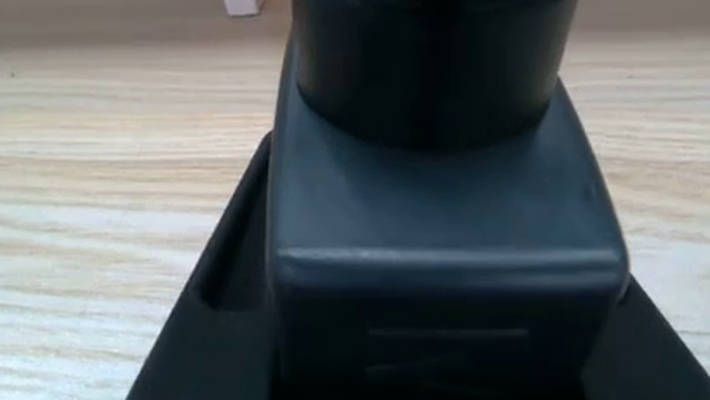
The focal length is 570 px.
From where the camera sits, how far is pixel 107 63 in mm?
301

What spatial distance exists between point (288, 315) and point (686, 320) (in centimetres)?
14.0

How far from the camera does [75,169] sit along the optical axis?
9.45 inches

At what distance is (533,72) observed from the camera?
0.215 feet

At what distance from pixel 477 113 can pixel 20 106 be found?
286 mm

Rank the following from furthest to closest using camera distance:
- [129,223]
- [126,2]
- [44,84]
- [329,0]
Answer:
[126,2], [44,84], [129,223], [329,0]

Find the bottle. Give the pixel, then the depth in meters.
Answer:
(434, 197), 0.064 meters

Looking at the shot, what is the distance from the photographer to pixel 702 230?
0.178 meters

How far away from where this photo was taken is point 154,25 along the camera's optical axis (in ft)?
1.069

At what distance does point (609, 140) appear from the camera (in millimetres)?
210

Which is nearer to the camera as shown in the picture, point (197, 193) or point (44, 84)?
point (197, 193)

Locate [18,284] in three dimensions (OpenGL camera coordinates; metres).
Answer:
(-0.117, -0.029, -0.200)

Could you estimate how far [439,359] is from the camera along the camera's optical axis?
0.066 metres

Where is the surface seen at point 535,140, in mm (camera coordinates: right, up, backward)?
(22, 7, -71)

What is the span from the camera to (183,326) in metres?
0.078

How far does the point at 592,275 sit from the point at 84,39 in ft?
1.107

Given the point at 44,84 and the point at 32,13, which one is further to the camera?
the point at 32,13

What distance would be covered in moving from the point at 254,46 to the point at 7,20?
0.621 ft
